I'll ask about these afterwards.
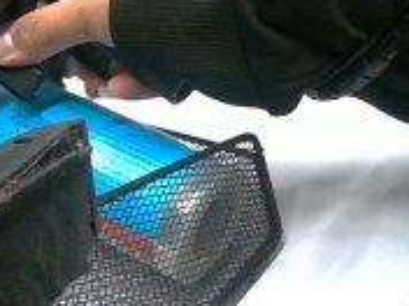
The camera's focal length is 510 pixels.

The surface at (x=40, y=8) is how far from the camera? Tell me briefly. The surface at (x=40, y=8) sits about 24.3 centimetres away.
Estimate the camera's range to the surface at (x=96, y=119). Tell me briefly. 26.4 centimetres or so.
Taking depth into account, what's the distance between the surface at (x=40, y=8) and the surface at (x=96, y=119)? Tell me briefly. About 5.8 centimetres apart.
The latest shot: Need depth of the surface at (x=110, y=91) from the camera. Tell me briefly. 28.4 centimetres or so.
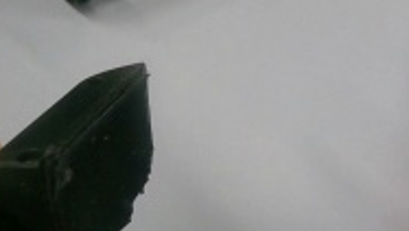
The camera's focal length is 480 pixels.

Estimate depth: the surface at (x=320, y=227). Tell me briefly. Estimated at 21.7 centimetres.
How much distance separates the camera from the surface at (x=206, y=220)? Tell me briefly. Somewhere near 22.1 centimetres.
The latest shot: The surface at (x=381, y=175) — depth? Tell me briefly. Close to 23.2 centimetres.
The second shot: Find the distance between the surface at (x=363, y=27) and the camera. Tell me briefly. The camera is 30.8 centimetres from the surface at (x=363, y=27).
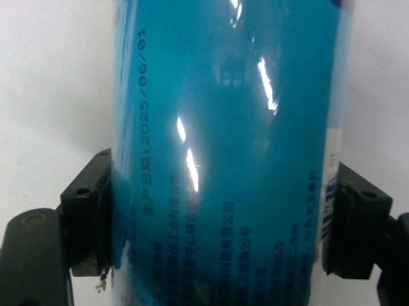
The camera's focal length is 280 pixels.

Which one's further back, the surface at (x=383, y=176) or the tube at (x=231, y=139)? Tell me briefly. The surface at (x=383, y=176), it's more distant.
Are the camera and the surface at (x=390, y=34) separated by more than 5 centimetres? yes
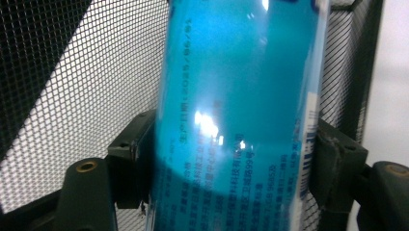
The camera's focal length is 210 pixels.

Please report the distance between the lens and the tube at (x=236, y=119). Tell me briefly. That's 6.1 centimetres.
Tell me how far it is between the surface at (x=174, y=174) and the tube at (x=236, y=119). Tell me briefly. roughly 2.6 centimetres
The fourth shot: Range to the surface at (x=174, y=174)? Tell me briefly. Estimated at 6.6 centimetres.
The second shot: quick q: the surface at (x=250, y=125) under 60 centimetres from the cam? yes
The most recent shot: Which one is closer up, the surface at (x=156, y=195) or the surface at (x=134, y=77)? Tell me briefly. The surface at (x=156, y=195).
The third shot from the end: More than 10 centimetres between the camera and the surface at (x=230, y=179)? yes
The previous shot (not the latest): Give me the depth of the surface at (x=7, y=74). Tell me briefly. About 10.6 centimetres.
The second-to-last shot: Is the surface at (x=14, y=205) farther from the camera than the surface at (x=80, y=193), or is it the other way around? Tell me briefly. The surface at (x=14, y=205) is the farther one.
